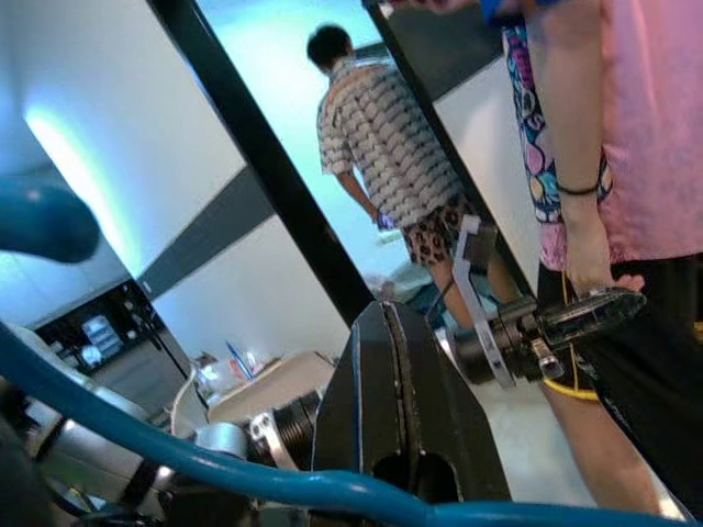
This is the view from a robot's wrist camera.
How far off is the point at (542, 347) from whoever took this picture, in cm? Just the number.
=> 32
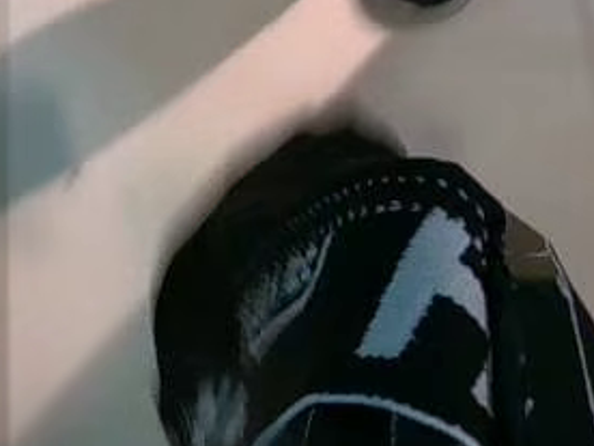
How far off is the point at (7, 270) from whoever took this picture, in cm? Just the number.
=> 70
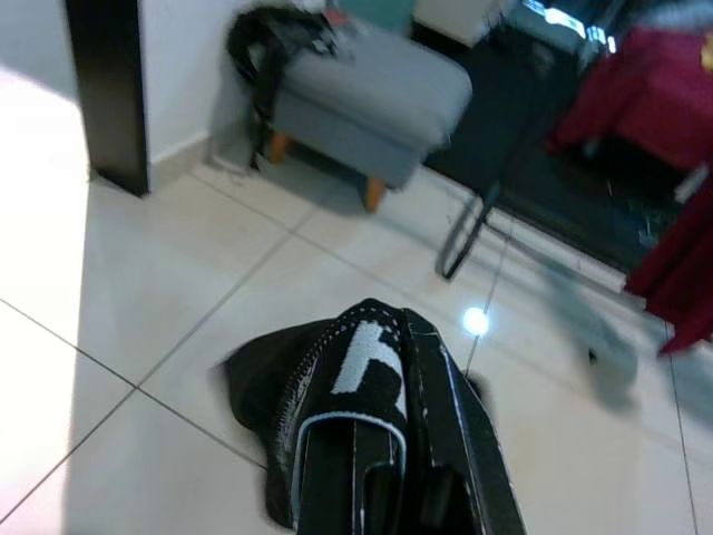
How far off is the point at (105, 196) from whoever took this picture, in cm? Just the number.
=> 106
